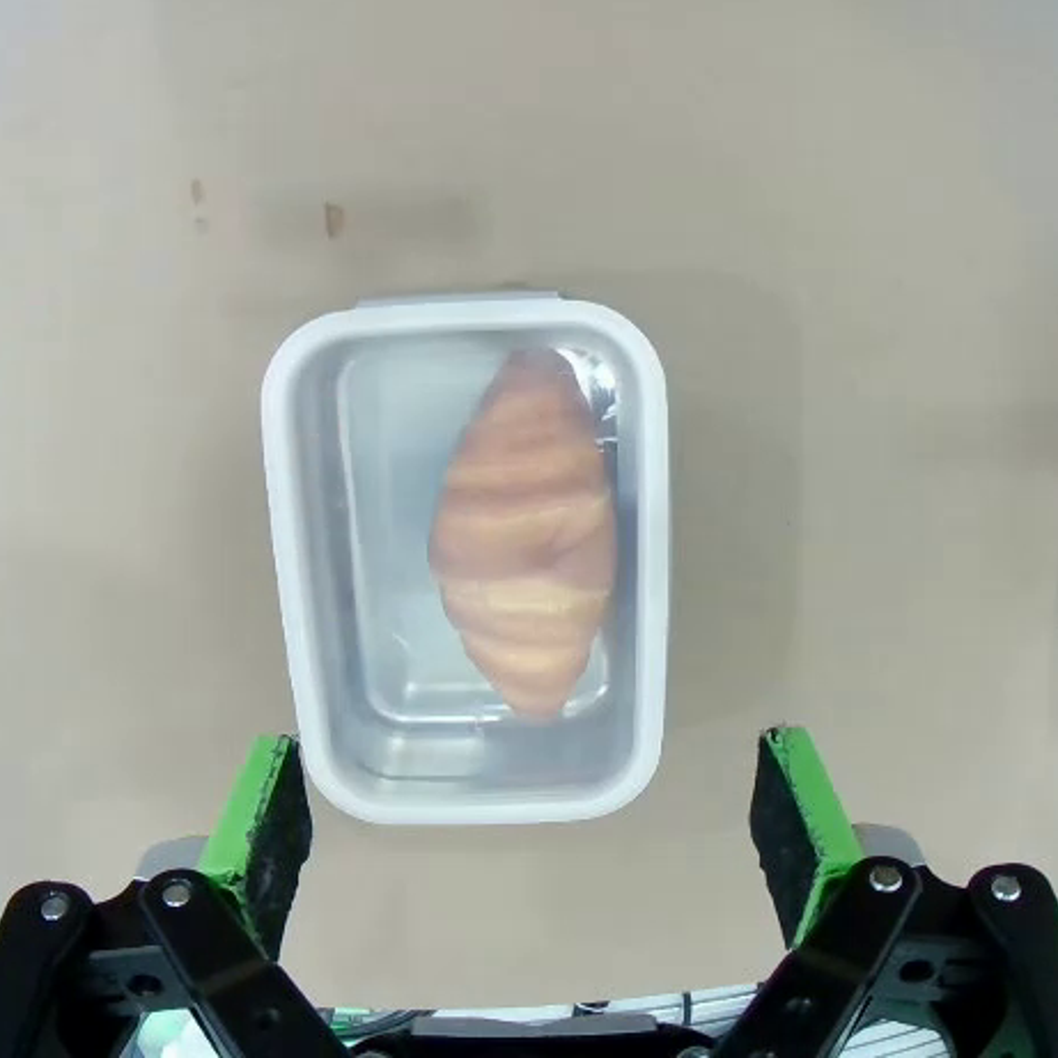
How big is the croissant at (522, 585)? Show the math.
True size ≈ 13.9 cm
Edges: (522, 352), (522, 712)
Size in the image = 712 − 352 = 360 px
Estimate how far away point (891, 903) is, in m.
0.086
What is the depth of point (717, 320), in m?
0.314
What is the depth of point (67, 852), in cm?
39.1
